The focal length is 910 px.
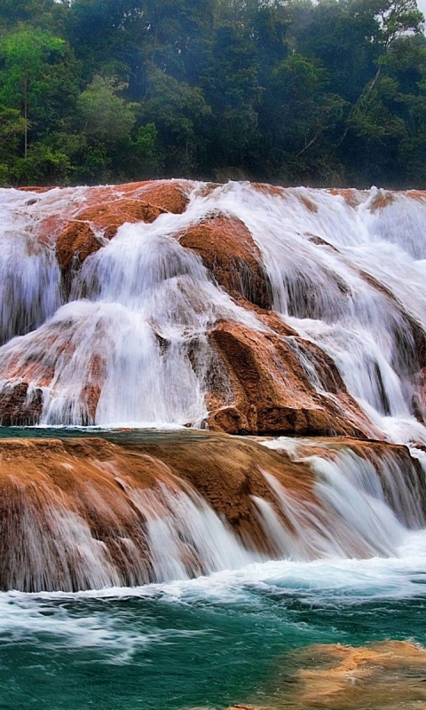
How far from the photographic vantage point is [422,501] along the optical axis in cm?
1032

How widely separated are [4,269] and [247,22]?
121ft

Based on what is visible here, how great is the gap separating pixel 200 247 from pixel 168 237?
0.61 m

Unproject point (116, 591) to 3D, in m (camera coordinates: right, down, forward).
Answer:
(-0.72, 1.78, 6.82)

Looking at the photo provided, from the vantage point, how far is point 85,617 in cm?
613

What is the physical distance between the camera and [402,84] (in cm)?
5219

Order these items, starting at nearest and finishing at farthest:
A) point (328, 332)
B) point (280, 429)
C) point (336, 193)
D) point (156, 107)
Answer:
point (280, 429), point (328, 332), point (336, 193), point (156, 107)

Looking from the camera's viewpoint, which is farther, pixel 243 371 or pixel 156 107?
pixel 156 107

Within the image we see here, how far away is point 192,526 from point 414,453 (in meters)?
4.29

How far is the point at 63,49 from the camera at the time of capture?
41.2 metres

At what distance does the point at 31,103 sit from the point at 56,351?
26329mm

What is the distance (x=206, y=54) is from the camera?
148 ft

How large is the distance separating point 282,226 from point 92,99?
22375 millimetres

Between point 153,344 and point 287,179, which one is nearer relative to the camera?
point 153,344

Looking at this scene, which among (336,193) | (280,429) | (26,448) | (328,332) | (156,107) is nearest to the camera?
(26,448)

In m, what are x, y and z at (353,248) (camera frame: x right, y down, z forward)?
(2.94, -2.21, 18.97)

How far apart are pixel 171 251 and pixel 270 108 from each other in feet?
112

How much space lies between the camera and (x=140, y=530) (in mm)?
7406

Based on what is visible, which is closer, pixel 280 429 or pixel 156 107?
pixel 280 429

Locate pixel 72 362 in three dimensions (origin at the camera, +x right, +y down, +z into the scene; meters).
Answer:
(-2.07, 0.11, 13.38)

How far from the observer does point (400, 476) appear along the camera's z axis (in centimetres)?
1017

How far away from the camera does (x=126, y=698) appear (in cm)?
485

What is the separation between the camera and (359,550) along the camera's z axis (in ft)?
28.8
